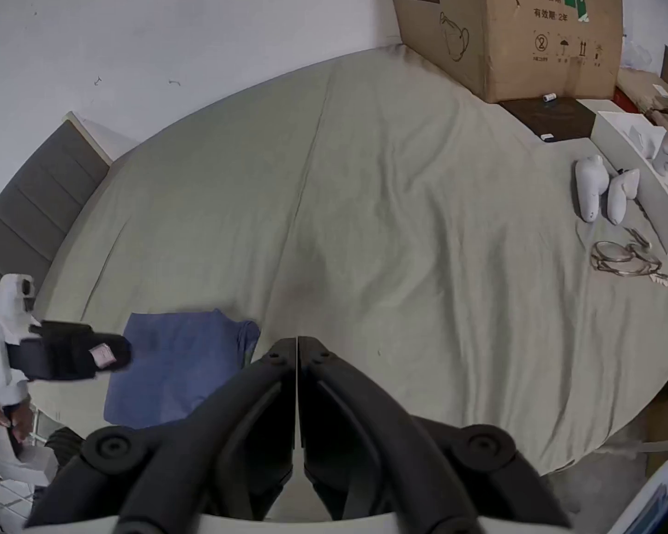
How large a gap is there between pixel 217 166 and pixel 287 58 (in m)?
0.615

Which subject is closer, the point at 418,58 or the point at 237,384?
the point at 237,384

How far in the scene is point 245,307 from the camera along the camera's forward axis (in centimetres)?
31.8

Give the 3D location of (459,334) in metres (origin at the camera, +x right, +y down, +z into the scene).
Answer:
(0.128, 0.070, 0.247)

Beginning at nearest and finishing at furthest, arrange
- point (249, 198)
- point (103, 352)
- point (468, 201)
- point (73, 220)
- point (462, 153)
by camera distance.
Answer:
point (103, 352), point (468, 201), point (462, 153), point (249, 198), point (73, 220)

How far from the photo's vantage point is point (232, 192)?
1.489 feet

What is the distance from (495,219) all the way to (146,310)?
1.761 ft

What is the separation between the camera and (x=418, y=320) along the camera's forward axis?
0.869ft

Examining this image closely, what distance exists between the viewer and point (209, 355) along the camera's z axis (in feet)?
0.926

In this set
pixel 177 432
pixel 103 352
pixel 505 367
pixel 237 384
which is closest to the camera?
pixel 177 432

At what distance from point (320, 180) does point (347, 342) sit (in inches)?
10.31

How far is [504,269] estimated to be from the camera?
0.266m

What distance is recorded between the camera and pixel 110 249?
48.9 centimetres

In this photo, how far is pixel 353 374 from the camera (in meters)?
0.085

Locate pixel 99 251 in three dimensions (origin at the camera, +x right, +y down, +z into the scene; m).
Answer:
(-0.611, -0.020, 0.501)

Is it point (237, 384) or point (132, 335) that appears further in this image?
point (132, 335)

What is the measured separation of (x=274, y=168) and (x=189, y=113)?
0.800 meters

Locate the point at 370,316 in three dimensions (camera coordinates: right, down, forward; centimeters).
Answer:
(4.0, 5.3, 27.9)

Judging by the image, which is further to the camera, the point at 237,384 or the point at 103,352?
the point at 103,352

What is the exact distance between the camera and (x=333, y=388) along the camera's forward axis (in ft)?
0.254

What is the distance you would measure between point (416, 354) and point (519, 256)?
16.9 cm

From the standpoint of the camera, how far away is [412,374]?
239mm

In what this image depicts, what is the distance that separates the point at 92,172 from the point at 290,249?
1.251 m
